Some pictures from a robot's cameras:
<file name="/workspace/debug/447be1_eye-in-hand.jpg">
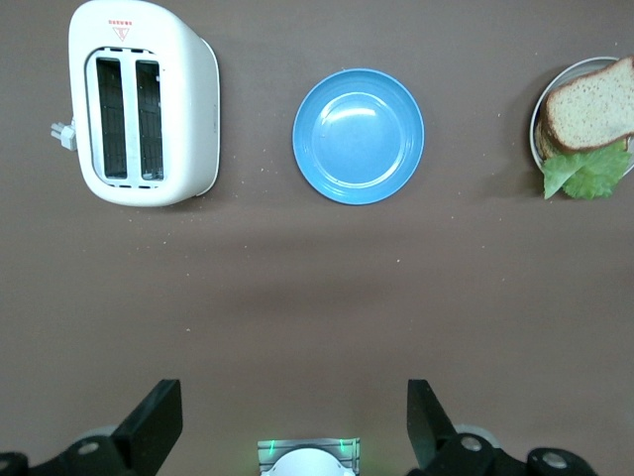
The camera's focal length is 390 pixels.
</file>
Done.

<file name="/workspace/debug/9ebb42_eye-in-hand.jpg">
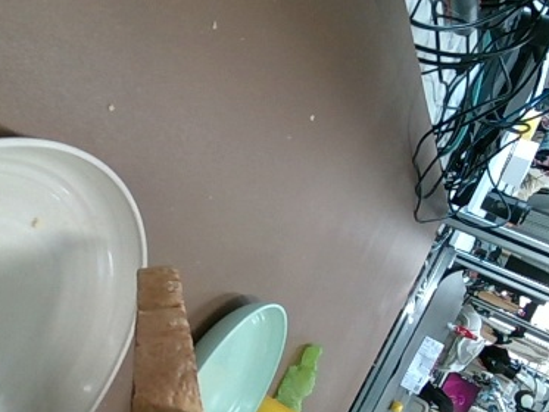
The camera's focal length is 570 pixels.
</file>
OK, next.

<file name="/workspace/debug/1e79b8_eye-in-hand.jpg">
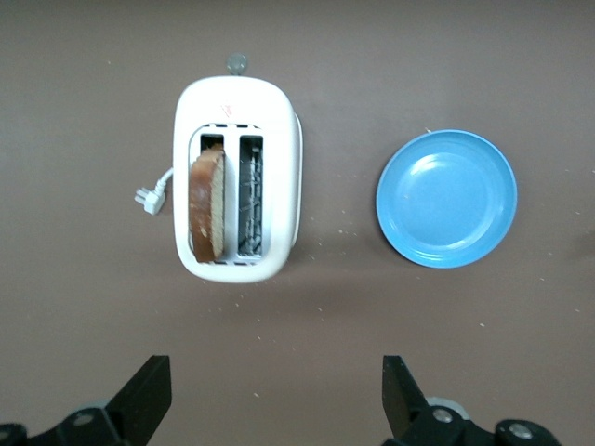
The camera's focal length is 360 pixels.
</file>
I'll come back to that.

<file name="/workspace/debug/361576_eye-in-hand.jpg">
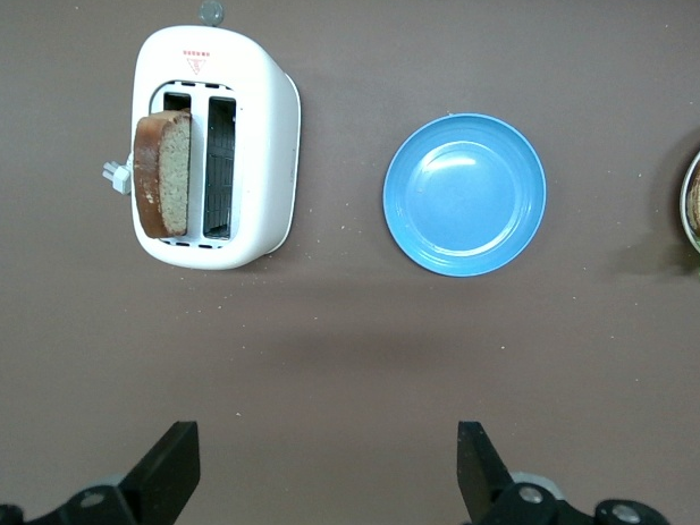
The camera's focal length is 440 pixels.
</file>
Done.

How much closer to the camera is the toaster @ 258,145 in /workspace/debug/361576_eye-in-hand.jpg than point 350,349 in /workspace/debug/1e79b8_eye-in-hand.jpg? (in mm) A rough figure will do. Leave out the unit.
171

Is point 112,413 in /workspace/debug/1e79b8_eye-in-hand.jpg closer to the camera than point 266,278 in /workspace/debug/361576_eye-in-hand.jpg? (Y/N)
Y

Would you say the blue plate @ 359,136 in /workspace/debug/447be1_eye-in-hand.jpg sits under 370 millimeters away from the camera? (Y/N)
N

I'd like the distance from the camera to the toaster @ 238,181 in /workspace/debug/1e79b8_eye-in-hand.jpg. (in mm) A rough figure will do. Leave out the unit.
386

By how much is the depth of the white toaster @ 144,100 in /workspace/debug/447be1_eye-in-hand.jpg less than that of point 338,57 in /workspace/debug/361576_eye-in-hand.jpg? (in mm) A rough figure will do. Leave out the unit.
103

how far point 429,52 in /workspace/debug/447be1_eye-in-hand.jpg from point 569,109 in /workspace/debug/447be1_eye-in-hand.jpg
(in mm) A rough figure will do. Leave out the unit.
226

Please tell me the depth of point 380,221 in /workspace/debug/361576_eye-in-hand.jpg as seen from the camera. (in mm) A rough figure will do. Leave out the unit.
571

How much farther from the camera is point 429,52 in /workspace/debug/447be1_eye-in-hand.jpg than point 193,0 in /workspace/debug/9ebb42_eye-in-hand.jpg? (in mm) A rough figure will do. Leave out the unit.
274

